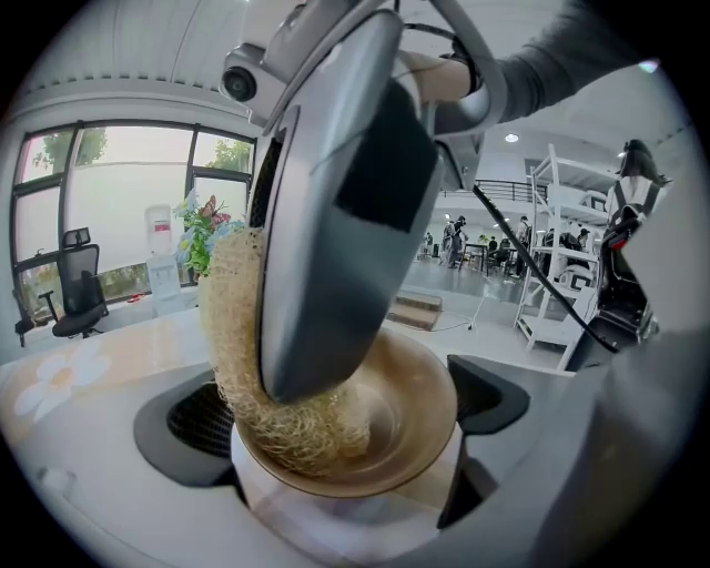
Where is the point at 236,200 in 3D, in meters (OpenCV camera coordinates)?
(-1.605, -1.133, 1.982)

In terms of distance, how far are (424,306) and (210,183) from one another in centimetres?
320.4

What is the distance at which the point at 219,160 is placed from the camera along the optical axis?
63.94 inches

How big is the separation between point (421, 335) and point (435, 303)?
575mm

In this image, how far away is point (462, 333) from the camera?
153.1cm

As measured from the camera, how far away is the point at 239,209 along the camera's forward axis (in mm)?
2043

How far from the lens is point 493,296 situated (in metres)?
1.79

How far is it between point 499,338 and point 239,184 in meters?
3.74

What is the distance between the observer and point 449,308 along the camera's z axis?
2.04m

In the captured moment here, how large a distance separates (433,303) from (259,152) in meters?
3.22

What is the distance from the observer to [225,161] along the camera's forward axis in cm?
170.2

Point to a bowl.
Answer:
(387, 427)

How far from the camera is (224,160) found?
168.4 centimetres

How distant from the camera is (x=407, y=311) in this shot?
1.93 metres

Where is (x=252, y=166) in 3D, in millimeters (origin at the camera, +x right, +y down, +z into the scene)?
(-1446, -1677, 1996)
